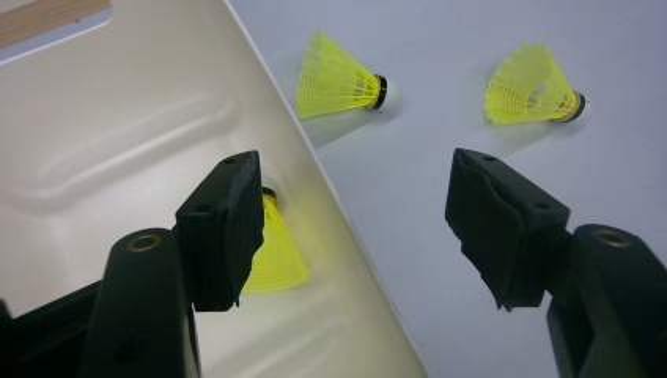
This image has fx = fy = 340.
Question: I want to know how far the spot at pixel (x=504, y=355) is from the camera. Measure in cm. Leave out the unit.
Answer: 25.1

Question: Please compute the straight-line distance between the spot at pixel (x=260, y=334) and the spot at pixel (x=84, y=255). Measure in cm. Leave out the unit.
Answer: 13.8

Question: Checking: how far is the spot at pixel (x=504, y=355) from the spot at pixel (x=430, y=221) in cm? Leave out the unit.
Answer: 11.1

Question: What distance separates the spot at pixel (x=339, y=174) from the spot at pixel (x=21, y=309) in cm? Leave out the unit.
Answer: 23.9

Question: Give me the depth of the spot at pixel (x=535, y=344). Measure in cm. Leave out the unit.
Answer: 25.5

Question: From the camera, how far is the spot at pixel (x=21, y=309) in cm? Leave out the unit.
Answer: 23.0

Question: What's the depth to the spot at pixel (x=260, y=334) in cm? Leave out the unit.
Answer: 23.9

